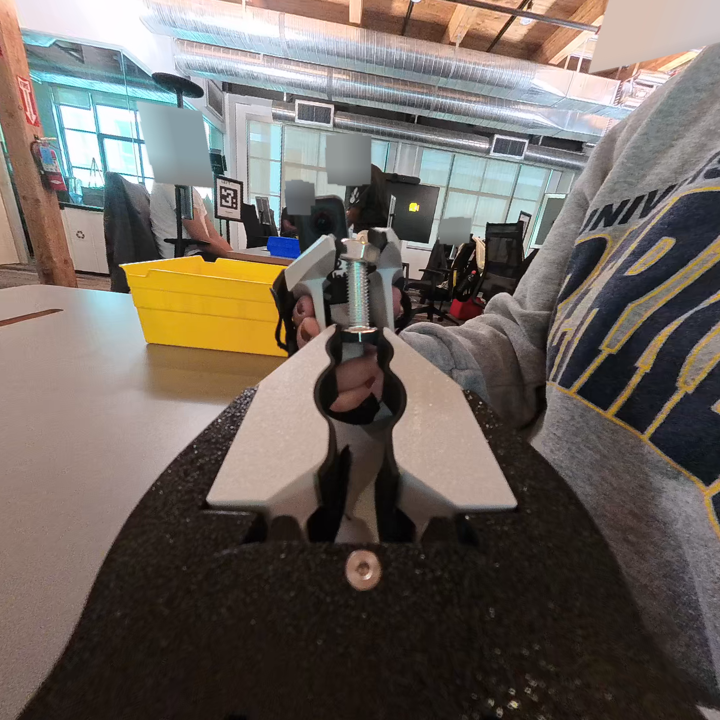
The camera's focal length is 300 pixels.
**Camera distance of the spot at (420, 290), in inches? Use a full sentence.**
From the viewpoint of this photo, the spot at (420, 290) is 148.6in away.

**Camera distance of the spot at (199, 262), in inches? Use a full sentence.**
From the viewpoint of this photo, the spot at (199, 262) is 21.3in away.

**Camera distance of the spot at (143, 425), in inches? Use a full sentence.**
From the viewpoint of this photo, the spot at (143, 425) is 10.1in away.

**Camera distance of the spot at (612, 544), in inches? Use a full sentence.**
From the viewpoint of this photo, the spot at (612, 544) is 6.9in away.

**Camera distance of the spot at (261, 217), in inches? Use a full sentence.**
From the viewpoint of this photo, the spot at (261, 217) is 143.9in away.

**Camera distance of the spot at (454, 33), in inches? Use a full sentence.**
From the viewpoint of this photo, the spot at (454, 33) is 140.5in away.

